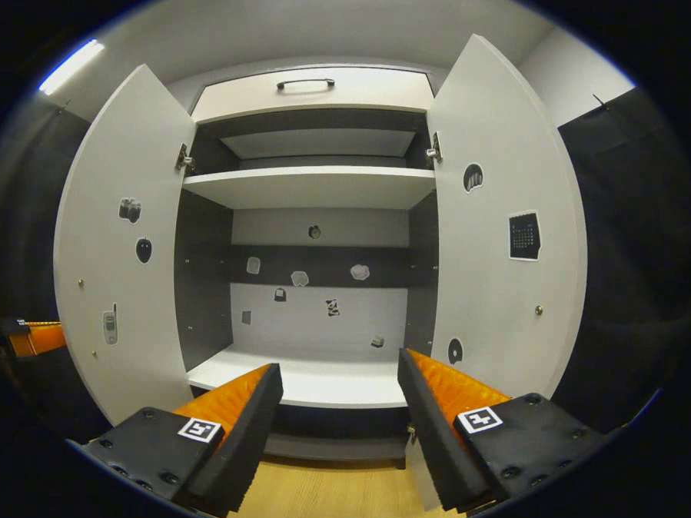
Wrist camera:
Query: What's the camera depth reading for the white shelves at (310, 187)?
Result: 0.430 m
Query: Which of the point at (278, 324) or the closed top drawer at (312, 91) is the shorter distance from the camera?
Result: The closed top drawer at (312, 91)
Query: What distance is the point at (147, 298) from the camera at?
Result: 0.295 m
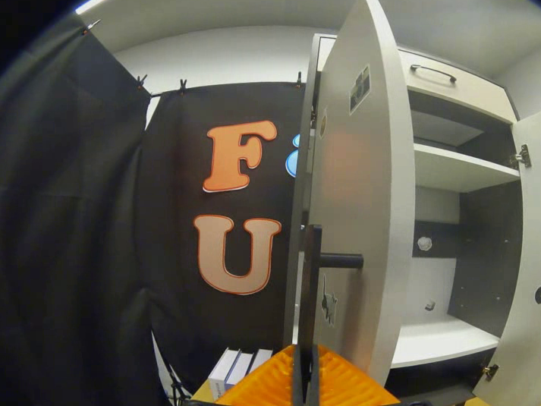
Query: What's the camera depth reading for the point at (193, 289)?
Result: 0.216 m
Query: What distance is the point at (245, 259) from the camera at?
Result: 0.216 m
